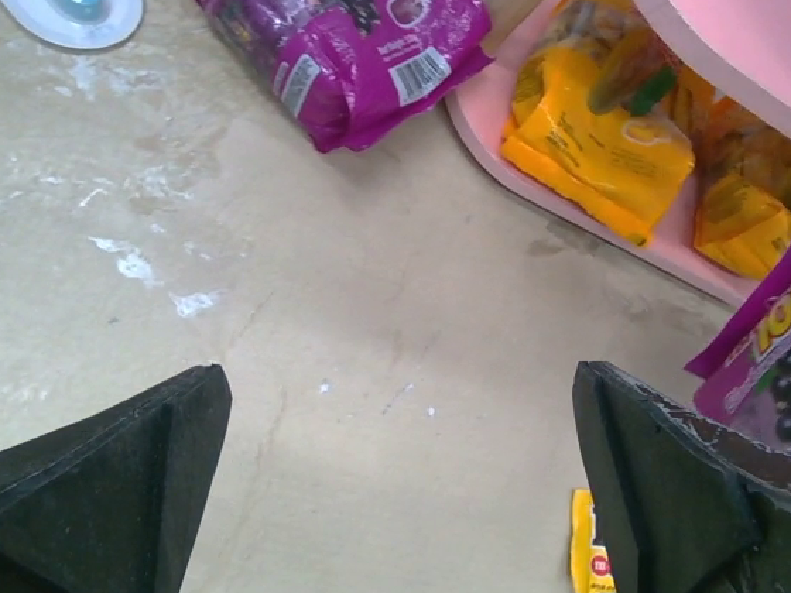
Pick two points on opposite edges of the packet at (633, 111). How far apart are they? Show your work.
Actual span: about 13.0 cm
Edges: (534, 50), (691, 148)
Span in pixels = sqrt((691 - 534)^2 + (148 - 50)^2) = 185 px
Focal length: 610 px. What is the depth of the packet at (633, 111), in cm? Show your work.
Distance = focal length * actual span / span in pixels = 610 * 13.0 / 185 = 42.9 cm
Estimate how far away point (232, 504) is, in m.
0.319
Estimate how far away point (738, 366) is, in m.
0.316
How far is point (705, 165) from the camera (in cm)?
48.5
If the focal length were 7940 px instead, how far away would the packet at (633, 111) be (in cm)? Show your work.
Distance = focal length * actual span / span in pixels = 7940 * 13.0 / 185 = 557.9 cm
